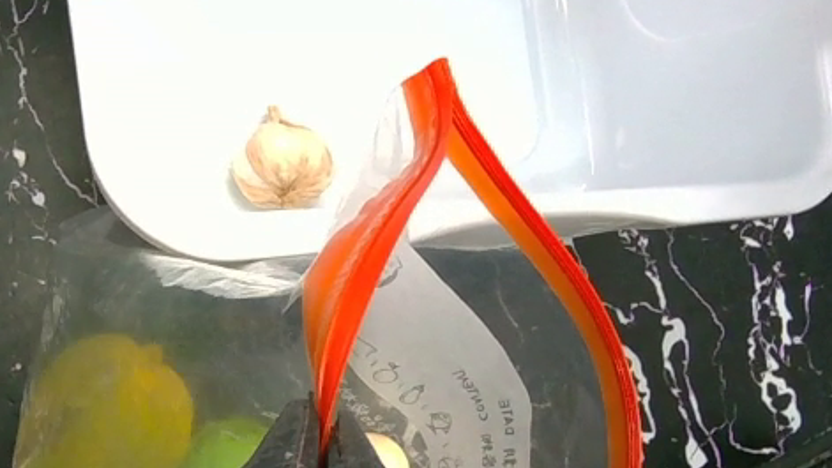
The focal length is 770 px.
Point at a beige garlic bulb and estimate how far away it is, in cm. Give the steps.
Pixel: (281, 166)
Edge pixels: (246, 143), (321, 192)
Apparent size = sqrt((321 - 246)^2 + (192 - 143)^2) = 90 px
Actual size ≈ 4.3 cm
Depth = focal length * actual size / apparent size = 770 * 4.3 / 90 = 36.8 cm
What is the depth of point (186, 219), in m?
0.24
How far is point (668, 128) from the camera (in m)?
0.40
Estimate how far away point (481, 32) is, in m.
0.44
